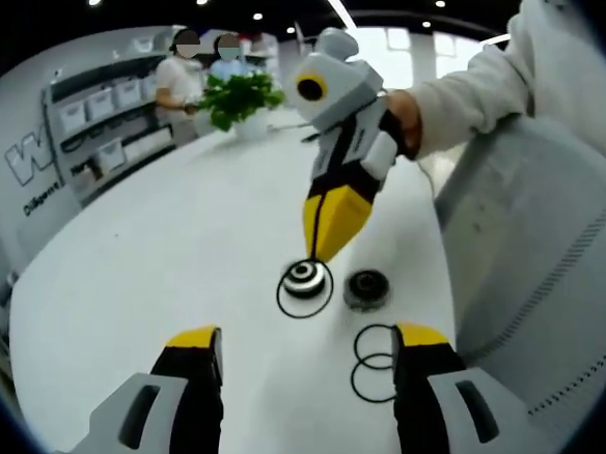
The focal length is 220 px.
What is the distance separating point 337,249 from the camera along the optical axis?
13.9cm

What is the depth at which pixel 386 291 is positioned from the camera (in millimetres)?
179

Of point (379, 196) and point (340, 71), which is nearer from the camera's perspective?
point (340, 71)

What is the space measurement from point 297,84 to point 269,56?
4524 mm

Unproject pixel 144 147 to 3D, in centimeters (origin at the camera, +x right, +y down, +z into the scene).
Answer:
(-175.4, -88.1, 186.4)

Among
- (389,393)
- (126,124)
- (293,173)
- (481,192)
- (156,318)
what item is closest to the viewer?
(389,393)

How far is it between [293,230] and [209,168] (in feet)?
1.481

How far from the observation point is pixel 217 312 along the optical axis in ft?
0.651

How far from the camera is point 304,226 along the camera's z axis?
162mm

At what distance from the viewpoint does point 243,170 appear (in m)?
0.536

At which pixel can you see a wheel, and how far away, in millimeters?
(306,275), 204 millimeters

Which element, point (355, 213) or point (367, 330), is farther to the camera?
point (367, 330)

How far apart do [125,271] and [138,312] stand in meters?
0.111

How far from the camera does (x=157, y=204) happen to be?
0.454 metres

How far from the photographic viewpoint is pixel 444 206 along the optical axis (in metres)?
0.302

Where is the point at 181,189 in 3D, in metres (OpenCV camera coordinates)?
(-0.317, -0.099, 0.506)

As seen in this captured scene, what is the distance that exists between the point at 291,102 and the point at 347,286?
0.176m

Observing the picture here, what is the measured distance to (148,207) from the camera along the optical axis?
0.446m

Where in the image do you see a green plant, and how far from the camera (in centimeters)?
[240,96], 67.7 centimeters
